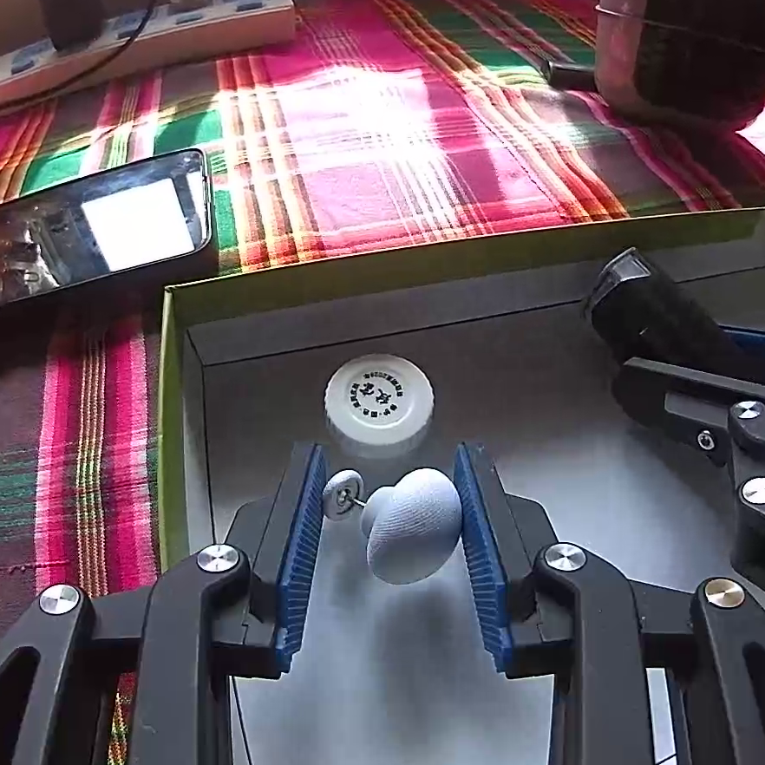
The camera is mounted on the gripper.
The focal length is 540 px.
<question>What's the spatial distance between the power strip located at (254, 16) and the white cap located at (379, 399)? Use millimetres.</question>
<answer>289 mm</answer>
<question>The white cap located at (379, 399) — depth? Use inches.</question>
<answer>Close to 5.1 in.</answer>
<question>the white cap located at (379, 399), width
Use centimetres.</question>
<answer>Close to 2.6 cm.</answer>
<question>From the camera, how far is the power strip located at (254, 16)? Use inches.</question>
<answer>That's 11.8 in.</answer>
